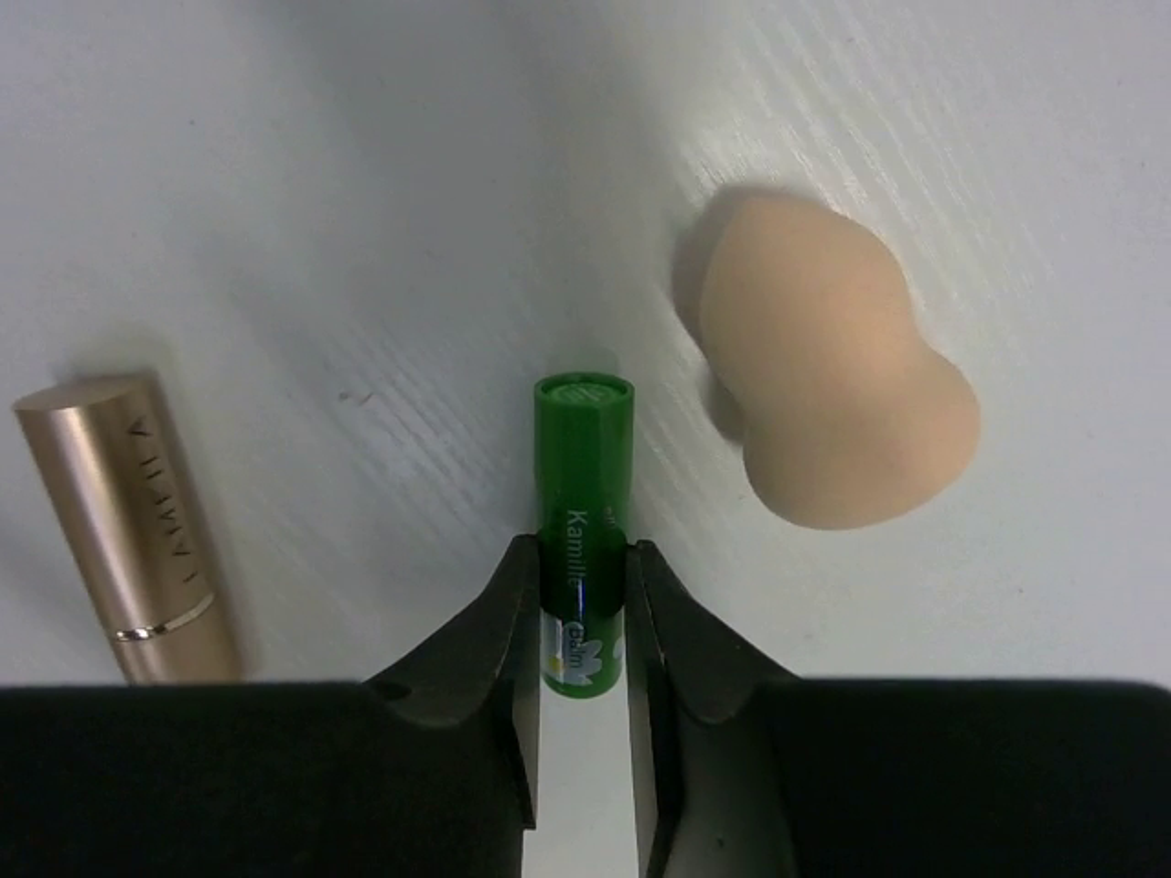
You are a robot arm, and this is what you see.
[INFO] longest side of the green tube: 2.6in
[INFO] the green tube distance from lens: 4.9in
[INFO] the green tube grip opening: 0.6in
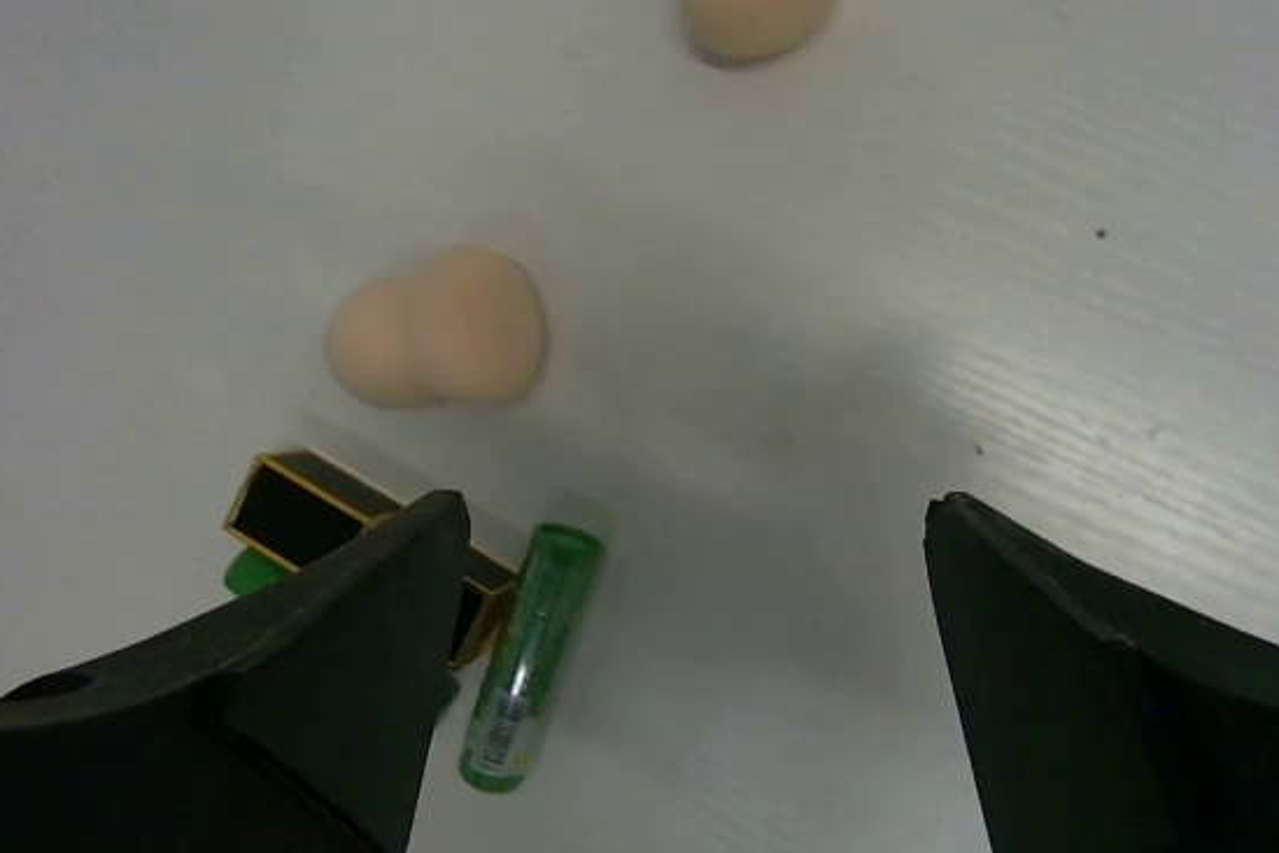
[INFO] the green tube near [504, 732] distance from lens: 8.9in
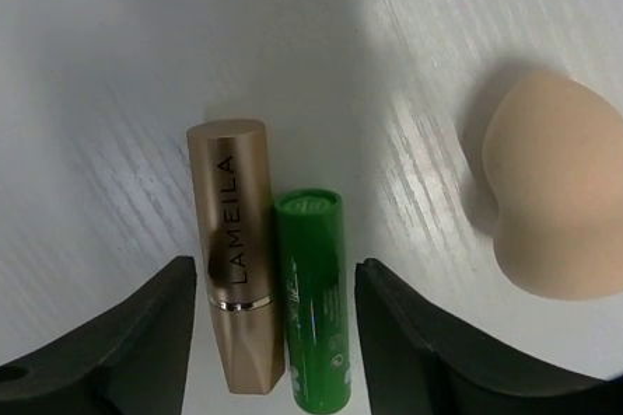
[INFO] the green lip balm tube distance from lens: 5.4in
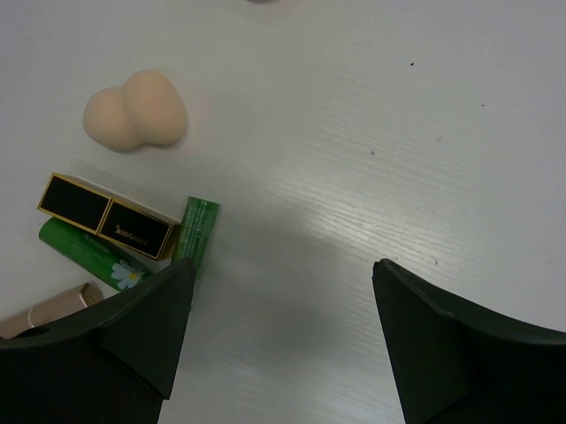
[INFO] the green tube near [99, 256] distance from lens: 7.6in
